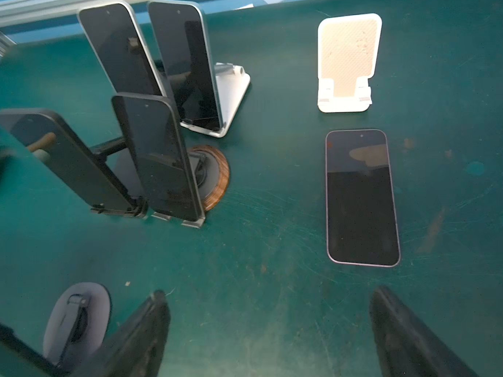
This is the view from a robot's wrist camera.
left or right: which way does the white stand at pixel 231,76 go to reach the dark phone at pixel 146,114?
=> left
Depth relative to the camera, the white stand at pixel 231,76 vs the dark phone at pixel 146,114: closer or farther?
=> farther
